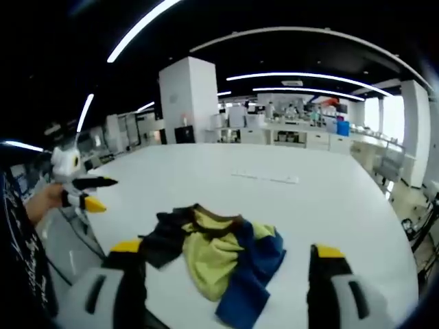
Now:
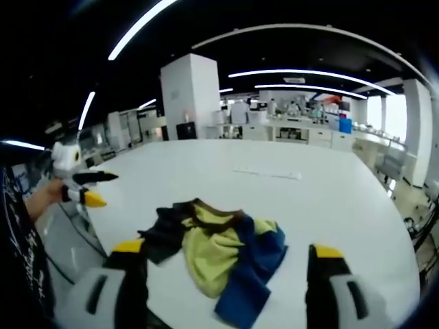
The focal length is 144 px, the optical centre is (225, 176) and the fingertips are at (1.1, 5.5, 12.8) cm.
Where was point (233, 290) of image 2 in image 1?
[233, 293]
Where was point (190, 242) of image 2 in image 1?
[190, 247]
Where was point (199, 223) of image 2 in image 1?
[199, 228]
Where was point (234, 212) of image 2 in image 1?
[234, 217]
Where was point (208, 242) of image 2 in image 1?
[209, 246]
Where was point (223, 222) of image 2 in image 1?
[223, 227]
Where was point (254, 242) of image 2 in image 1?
[253, 247]
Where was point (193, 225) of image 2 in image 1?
[193, 230]
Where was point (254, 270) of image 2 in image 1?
[253, 273]
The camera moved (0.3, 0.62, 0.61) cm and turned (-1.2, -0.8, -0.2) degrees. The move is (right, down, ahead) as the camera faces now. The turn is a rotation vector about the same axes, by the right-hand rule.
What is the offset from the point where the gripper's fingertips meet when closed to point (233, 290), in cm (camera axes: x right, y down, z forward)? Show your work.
Match in image 1: (233, 293)
Lens distortion: too large to triangulate
Depth ≈ 18.0 cm
Right of the camera ≈ 1.3 cm
Down from the camera ≈ 18.7 cm
From the fingertips = (right, down, depth) - fingertips = (1.3, 18.7, 18.0) - (1.1, 5.5, 12.8) = (0.2, 13.2, 5.2) cm
Between the fingers? no
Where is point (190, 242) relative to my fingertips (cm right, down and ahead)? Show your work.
Match in image 1: (190, 247)
Lens distortion: too large to triangulate
Depth ≈ 27.2 cm
Right of the camera ≈ -7.4 cm
Down from the camera ≈ 13.9 cm
From the fingertips = (right, down, depth) - fingertips = (-7.4, 13.9, 27.2) - (1.1, 5.5, 12.8) = (-8.5, 8.4, 14.4) cm
Between the fingers? no
